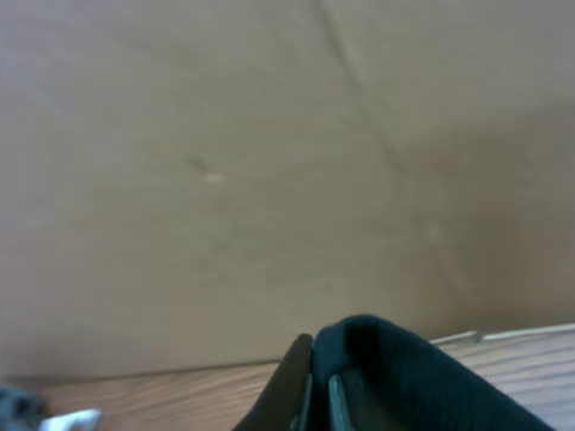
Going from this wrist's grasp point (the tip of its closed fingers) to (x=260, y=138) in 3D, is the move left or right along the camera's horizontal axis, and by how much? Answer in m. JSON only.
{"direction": "left", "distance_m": 0.022}

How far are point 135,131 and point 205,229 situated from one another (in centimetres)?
8.3

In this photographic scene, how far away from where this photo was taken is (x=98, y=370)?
512 mm

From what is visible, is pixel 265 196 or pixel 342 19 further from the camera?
pixel 265 196

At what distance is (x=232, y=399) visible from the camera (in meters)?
0.425

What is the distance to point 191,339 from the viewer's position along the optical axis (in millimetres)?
410

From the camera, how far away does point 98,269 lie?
1.064 feet

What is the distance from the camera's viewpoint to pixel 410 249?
270mm

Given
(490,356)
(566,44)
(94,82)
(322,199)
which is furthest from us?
(490,356)

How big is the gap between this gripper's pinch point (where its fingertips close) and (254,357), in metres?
0.361

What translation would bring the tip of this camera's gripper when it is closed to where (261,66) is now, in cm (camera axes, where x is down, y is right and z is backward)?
(-10.4, -1.9, -8.7)

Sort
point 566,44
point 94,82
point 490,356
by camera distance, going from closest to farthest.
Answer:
point 566,44 → point 94,82 → point 490,356

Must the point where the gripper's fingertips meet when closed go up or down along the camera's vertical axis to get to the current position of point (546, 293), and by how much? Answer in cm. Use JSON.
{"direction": "down", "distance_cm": 2.9}

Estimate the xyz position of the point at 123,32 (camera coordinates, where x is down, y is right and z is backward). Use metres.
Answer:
(-0.080, -0.071, -0.176)

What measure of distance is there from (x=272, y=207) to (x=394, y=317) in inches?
6.66

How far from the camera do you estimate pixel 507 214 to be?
0.235 meters

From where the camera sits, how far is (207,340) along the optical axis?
1.342ft

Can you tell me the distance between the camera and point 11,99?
20.8 cm

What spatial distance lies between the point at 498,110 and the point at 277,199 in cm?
13.3

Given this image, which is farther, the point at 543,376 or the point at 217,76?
the point at 543,376

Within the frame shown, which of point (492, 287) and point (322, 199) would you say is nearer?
point (322, 199)

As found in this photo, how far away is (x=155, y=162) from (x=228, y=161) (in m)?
0.043

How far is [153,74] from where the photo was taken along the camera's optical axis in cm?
19.0

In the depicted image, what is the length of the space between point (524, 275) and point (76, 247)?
0.339 m

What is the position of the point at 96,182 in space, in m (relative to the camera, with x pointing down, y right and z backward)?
(-0.020, -0.117, -0.248)

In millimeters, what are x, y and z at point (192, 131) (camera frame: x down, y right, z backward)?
(-45, -50, -212)

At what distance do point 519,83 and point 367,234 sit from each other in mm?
129
